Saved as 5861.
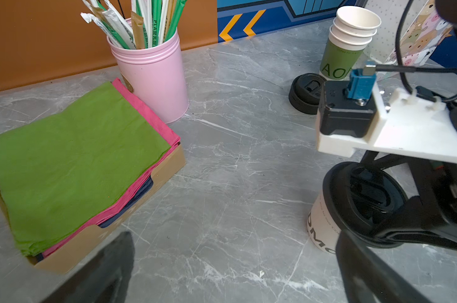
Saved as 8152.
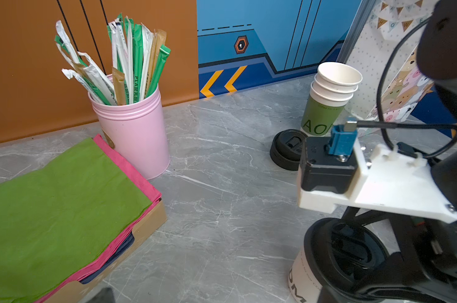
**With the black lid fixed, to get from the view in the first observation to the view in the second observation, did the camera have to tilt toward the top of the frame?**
Yes.

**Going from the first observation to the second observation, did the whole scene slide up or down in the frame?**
Down.

